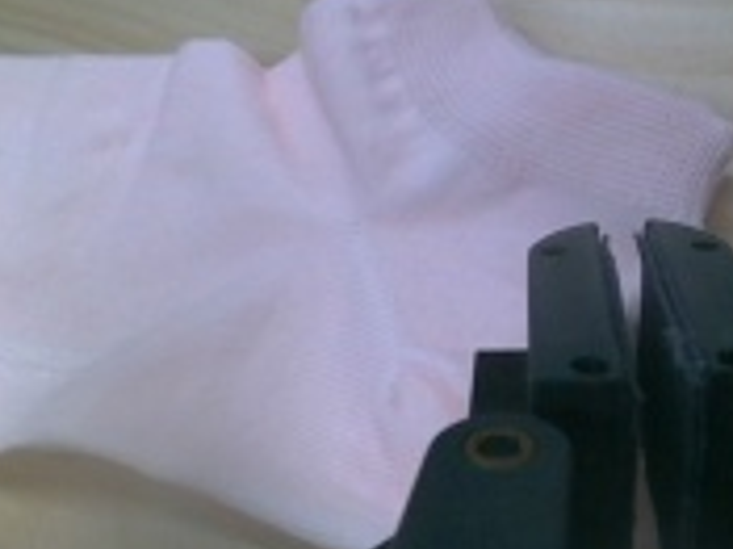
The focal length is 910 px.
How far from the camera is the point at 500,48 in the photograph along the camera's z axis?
5.91 inches

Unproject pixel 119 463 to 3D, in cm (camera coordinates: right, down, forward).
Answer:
(-3.3, 2.6, 13.7)

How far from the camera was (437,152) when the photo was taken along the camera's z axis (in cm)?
13.9

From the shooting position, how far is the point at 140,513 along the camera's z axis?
134mm

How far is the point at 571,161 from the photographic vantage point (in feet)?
0.408

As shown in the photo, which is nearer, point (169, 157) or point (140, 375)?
point (140, 375)

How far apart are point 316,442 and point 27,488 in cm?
6.2

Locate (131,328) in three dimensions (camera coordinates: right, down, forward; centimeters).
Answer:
(-3.4, 0.8, 14.4)

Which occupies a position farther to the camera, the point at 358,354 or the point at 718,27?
the point at 718,27

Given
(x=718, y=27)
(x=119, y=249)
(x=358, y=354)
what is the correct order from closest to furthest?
1. (x=358, y=354)
2. (x=718, y=27)
3. (x=119, y=249)

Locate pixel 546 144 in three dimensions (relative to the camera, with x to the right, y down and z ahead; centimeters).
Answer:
(2.6, -1.9, 12.8)

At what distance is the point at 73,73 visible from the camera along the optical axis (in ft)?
0.639

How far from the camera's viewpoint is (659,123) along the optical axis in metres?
0.115

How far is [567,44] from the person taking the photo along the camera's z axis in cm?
15.2

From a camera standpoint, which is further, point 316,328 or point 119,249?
point 119,249

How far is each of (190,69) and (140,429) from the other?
7.6 cm

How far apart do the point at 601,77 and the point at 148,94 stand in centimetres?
9.1

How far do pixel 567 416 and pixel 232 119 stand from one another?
0.109m

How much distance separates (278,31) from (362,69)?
4.1 cm

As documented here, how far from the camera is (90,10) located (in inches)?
8.94

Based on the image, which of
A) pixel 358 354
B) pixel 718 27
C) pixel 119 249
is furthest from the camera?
pixel 119 249

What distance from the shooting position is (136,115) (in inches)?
7.08

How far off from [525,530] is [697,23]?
0.358 feet
